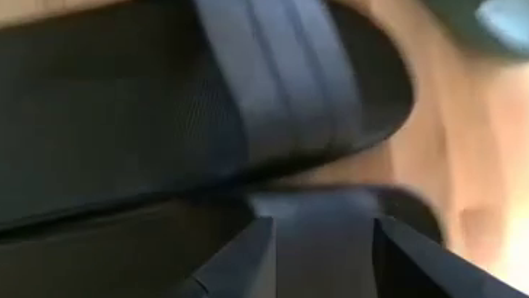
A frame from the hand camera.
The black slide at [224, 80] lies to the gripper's left.
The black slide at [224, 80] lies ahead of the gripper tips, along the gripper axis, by 8 cm.
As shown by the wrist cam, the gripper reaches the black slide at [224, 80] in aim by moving up.
